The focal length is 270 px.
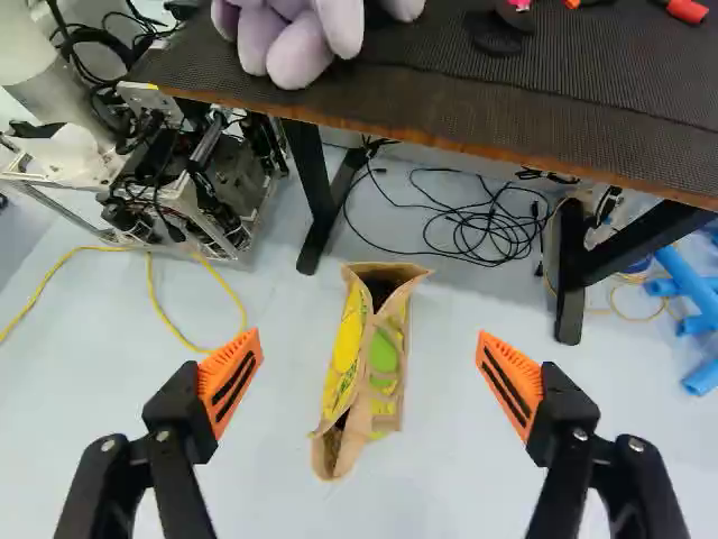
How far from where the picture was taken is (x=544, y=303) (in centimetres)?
88.1

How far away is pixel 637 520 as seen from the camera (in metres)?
0.077

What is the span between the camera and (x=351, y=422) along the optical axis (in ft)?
1.739

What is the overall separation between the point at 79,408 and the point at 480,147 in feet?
3.974

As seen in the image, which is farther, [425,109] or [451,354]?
[451,354]

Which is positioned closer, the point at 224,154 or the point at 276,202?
the point at 224,154

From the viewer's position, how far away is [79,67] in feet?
1.552

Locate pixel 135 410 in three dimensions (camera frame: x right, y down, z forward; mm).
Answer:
(-679, 379, 766)

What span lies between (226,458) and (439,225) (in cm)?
99.0

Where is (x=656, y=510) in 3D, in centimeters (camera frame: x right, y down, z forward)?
(9.0, 7.1, 7.6)

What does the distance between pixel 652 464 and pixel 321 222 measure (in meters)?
0.910

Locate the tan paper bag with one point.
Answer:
(366, 365)

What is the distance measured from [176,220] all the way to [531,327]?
1.052 m

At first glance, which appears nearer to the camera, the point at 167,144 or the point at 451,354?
the point at 167,144

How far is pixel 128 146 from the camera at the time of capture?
56.3cm

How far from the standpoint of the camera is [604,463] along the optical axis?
10.0cm

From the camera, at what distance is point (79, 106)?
0.491 meters

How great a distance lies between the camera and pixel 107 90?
1.761ft
